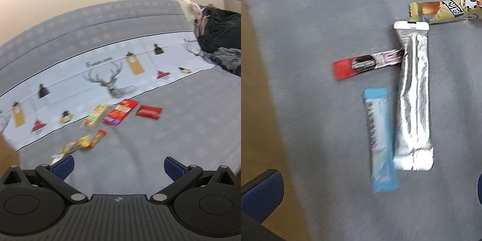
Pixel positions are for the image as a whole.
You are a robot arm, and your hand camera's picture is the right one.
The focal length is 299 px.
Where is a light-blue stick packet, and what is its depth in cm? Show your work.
Location: (379, 143)
Opposite edges: (375, 88), (385, 191)
Size in the image = sqrt((385 - 375)^2 + (191 - 88)^2) = 103 px
True size: about 11.0 cm
Distance from the camera = focal length * true size / size in the image = 299 * 11.0 / 103 = 31.9 cm
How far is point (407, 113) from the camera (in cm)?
31.0
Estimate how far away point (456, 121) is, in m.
0.310
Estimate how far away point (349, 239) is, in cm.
27.7
